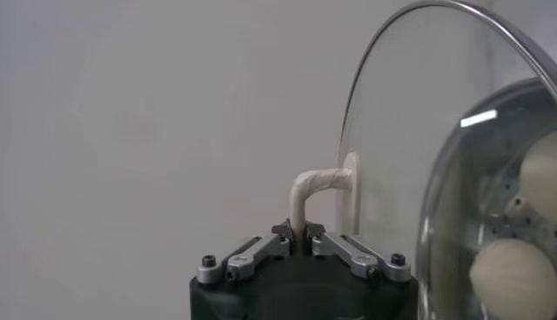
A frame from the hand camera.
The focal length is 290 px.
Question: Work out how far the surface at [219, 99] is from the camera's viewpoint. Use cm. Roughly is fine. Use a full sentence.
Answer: From the lens, the surface at [219, 99] is about 60 cm away.

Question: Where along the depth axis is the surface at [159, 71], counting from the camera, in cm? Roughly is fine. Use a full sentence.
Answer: The range from the camera to the surface at [159, 71] is 62 cm.

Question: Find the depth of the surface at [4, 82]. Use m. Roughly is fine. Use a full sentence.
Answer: The surface at [4, 82] sits 0.61 m from the camera.

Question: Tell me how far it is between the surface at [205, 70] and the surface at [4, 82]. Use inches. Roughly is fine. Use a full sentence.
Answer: The surface at [4, 82] lies at a distance from the surface at [205, 70] of about 17 in.

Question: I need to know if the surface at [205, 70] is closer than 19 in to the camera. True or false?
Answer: false

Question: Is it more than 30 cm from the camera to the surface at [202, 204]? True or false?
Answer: true

